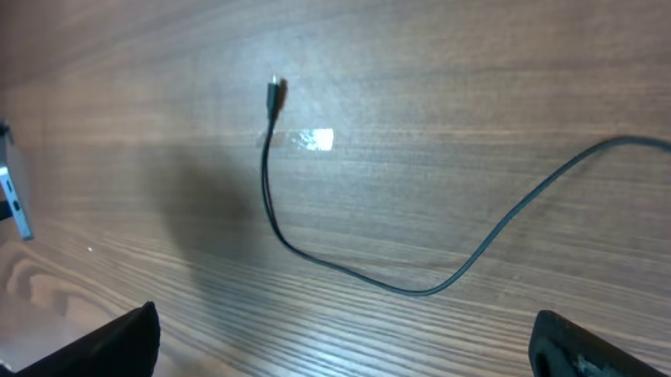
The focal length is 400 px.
[request] The phone: how far in front of the fingers, along the direction the hand points? Use cm.
[reply] 21.3 cm.
[request] Can you confirm the phone lies to the right of the end effector?
[reply] No.
